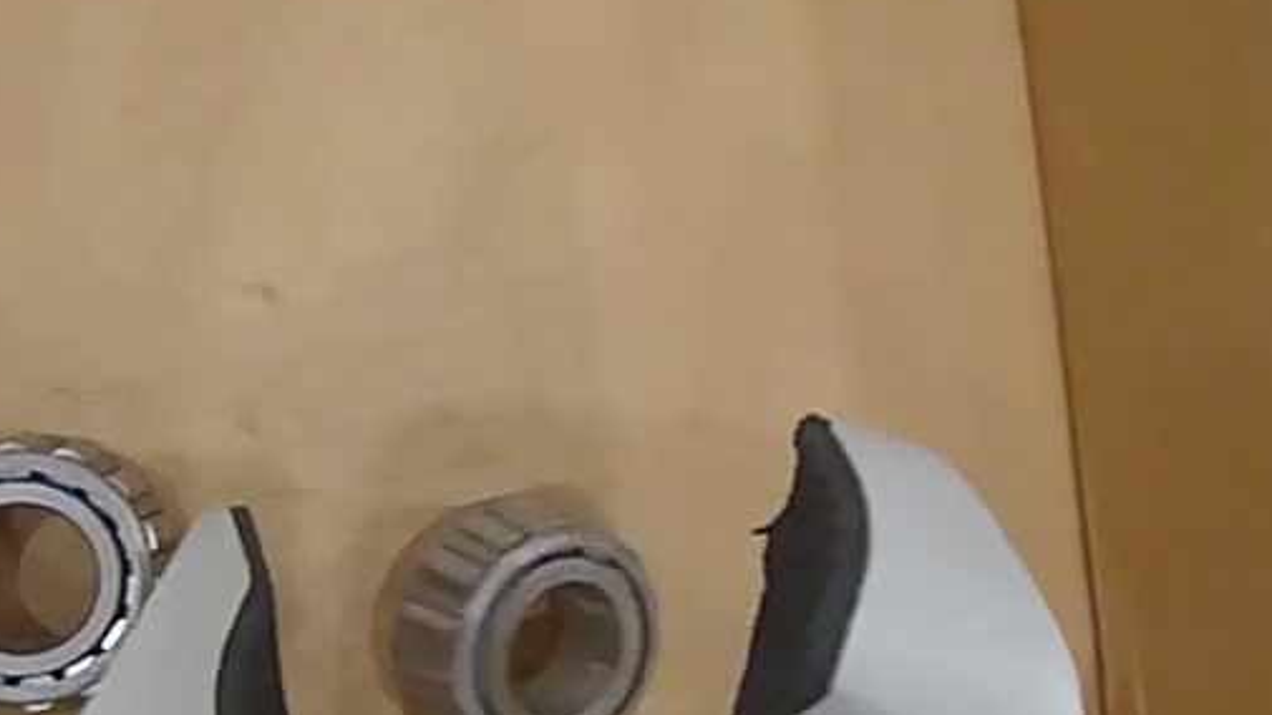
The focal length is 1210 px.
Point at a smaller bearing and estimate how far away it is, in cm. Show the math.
Pixel: (26, 555)
Edge pixels: (17, 707), (38, 436)
Span in pixels = sqrt((38 - 17)^2 + (707 - 436)^2) = 272 px
Physical span: about 3.6 cm
Depth = focal length * physical span / span in pixels = 1210 * 3.6 / 272 = 16.0 cm
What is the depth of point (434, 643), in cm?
16.0
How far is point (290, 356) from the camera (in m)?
0.173
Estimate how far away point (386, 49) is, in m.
0.174
